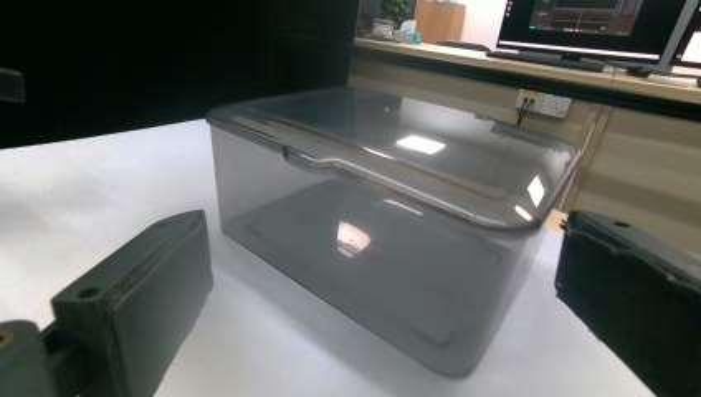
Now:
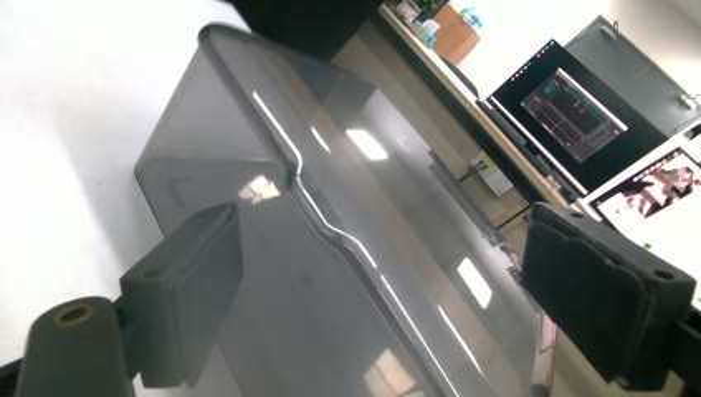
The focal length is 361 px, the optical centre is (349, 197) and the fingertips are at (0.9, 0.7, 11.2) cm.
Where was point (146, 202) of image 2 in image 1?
[240, 248]
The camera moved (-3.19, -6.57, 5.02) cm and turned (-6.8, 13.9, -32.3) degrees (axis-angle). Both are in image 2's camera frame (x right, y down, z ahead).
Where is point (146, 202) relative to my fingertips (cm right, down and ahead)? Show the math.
Same point in image 1: (240, 248)
Lens distortion: small
With the camera's turn undone = (240, 248) rotated by (6.8, -13.9, 32.3) degrees = (139, 111)
Shift in y = 111 - 202 = -91 px
Pixels from centre = 111 - 197 = -86 px
Depth = (focal length × move down - pixels from centre × move ahead) / shift = (361 × (-6.57) - (-86) × 5.02) / (-91) = (-2371.77 - (-431.72)) / (-91) = -1940.05 / (-91) = 21.3 cm
Right of the camera = (x - centre x) × depth / focal length = (146 - 349) × 21.3 / 361 = -12.0 cm
Down from the camera = (y - centre y) × depth / focal length = (202 - 197) × 21.3 / 361 = 0.3 cm
From the fingertips = (right, down, depth) - fingertips = (-12.0, 0.3, 21.3) - (0.9, 0.7, 11.2) = (-12.9, -0.4, 10.1) cm
Would closing now pinch that exact spot? no
